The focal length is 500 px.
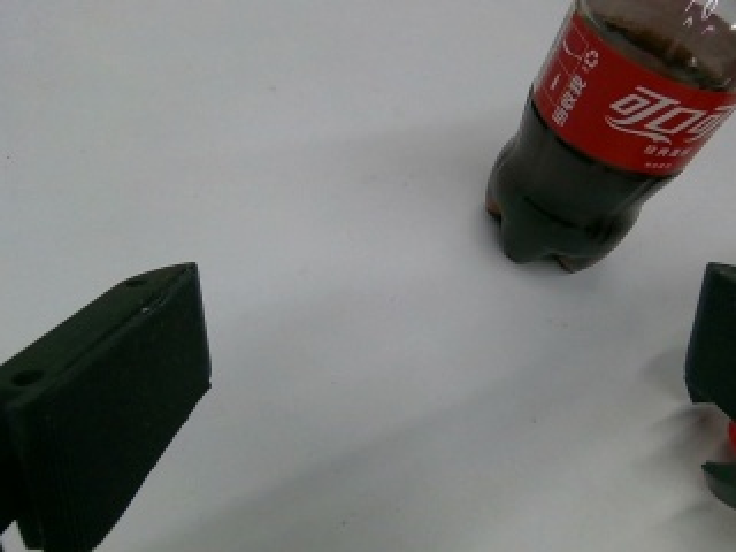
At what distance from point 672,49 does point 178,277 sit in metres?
0.137

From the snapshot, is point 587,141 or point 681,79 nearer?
point 681,79

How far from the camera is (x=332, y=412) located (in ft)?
0.553

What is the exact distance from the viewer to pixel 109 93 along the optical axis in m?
0.239

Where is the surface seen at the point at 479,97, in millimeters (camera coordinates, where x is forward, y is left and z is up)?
(276, -63, 100)

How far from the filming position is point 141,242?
197 millimetres

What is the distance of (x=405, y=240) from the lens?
0.213 m

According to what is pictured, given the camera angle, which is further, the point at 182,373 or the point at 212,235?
the point at 212,235

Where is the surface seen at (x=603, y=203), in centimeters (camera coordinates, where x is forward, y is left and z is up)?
(17.3, -8.5, 2.6)

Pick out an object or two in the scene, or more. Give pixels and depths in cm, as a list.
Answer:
- bottle (617, 127): 14.6 cm

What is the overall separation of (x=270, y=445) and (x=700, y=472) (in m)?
0.154

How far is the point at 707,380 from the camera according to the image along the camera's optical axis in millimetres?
85

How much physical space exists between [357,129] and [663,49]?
0.480 ft

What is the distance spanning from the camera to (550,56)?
6.33 inches

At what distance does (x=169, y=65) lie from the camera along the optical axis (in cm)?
25.5

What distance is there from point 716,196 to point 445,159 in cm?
15.5

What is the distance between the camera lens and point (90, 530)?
0.066m

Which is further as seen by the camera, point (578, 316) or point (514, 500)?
point (578, 316)
